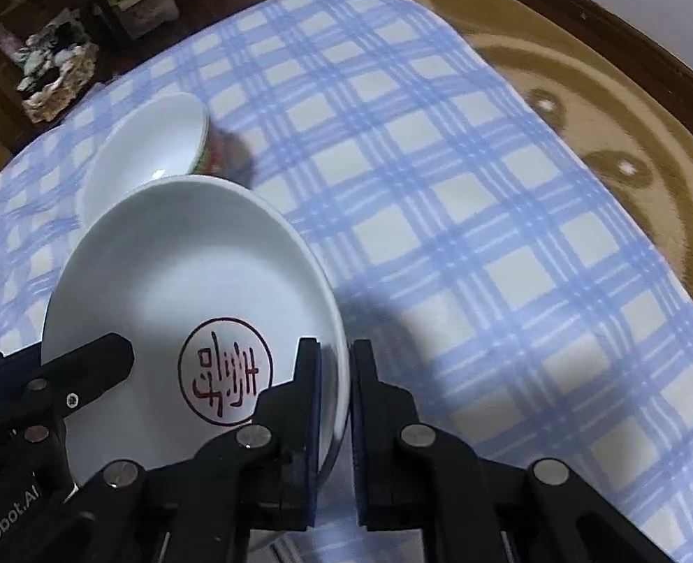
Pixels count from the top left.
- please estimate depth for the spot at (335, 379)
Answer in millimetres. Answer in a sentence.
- From the lens, the spot at (335, 379) is about 110mm away.
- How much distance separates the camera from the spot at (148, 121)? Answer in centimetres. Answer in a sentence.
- The spot at (148, 121) is at a depth of 26.5cm.
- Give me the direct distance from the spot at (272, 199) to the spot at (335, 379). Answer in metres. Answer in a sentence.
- The segment joining the spot at (272, 199) and the spot at (335, 379) has a length of 0.174m.
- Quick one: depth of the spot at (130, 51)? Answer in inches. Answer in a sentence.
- The z-distance from the camera to the spot at (130, 51) is 48.8in.
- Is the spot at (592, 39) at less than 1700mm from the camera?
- Yes
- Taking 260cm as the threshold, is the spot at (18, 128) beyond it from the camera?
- No
